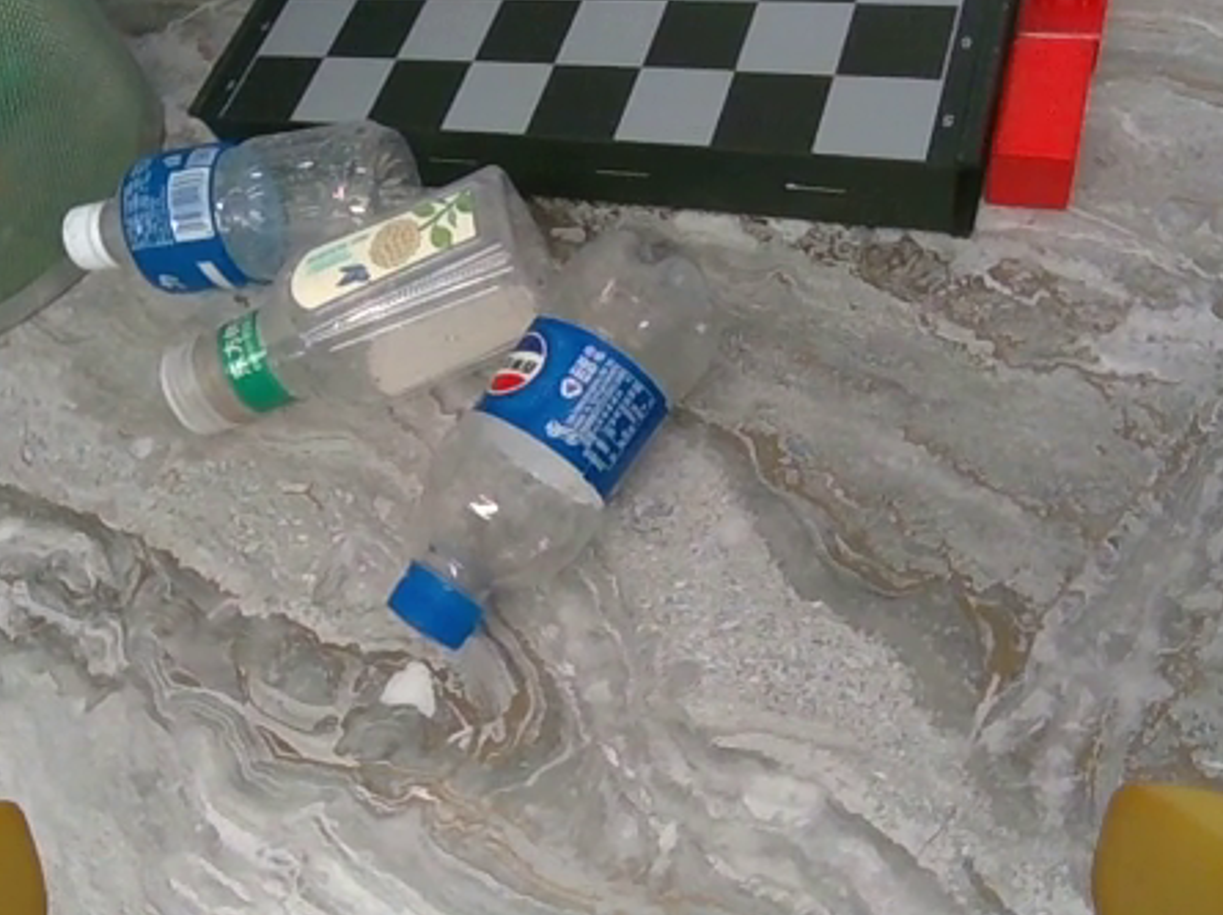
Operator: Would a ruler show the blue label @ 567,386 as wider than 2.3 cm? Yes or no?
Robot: Yes
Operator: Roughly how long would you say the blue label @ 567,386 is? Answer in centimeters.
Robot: ~5.6 cm
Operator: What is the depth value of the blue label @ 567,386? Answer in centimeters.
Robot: ~35.8 cm
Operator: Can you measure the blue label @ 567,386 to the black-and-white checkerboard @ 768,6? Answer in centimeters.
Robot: ~20.0 cm
